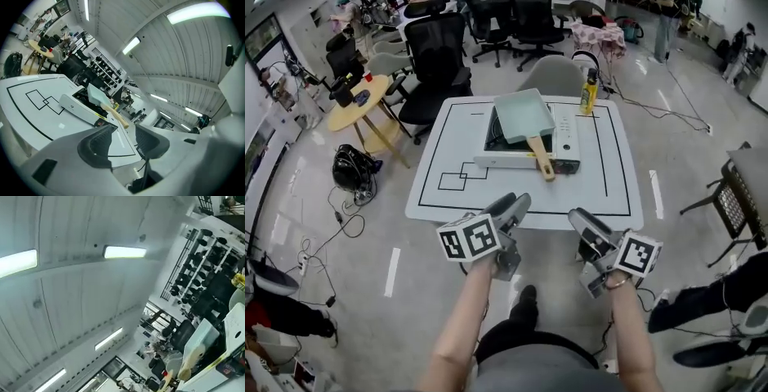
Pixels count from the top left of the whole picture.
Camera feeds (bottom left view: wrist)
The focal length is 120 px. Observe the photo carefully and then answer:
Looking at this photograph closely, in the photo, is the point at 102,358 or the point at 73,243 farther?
the point at 102,358

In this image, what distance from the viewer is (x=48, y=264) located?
5.629 feet

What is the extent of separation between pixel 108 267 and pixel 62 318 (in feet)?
4.442

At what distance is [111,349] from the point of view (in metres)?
4.369

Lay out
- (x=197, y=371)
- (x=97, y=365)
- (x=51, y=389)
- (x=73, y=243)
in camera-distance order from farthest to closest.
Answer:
(x=97, y=365)
(x=51, y=389)
(x=73, y=243)
(x=197, y=371)

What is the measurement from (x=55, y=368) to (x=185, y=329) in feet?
9.892

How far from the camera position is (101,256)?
239.8cm

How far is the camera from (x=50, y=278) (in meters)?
1.813

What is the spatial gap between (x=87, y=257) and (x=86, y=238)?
0.323 m

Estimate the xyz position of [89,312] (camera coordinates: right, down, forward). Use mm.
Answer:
(-784, 399, 2845)

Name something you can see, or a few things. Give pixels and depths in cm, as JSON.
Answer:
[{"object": "stove", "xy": [235, 343], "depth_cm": 17.9}]

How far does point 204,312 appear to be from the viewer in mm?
1870

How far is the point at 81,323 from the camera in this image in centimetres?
278.3

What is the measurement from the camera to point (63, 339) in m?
2.532

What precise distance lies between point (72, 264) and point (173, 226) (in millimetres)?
3200

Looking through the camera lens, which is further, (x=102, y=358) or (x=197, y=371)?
(x=102, y=358)

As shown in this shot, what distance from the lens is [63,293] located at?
6.934ft

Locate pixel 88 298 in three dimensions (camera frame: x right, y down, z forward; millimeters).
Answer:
(-722, 84, 2632)
